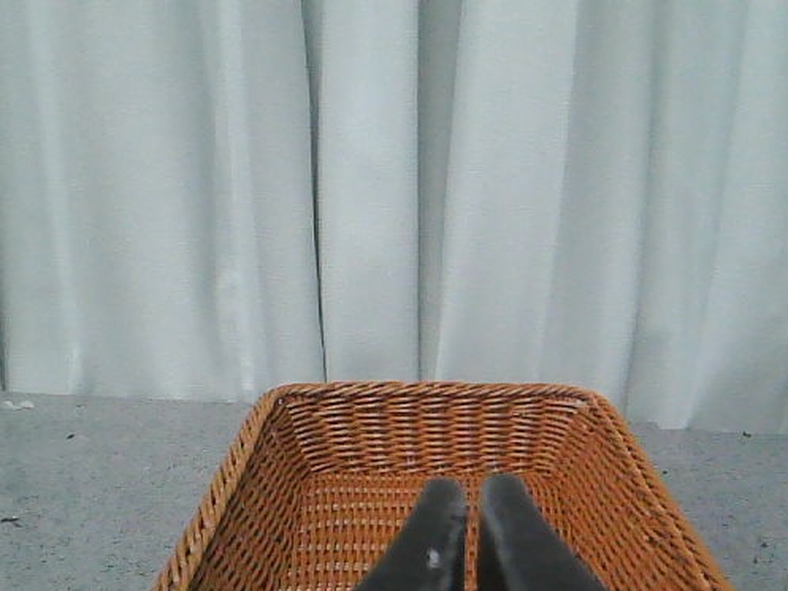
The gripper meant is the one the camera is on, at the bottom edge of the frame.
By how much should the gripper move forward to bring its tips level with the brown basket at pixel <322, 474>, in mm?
Approx. 378 mm.

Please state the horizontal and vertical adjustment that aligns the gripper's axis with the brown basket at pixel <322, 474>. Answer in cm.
The alignment correction needed for the brown basket at pixel <322, 474> in the gripper's own frame is 9.6 cm to the left and 19.8 cm down.

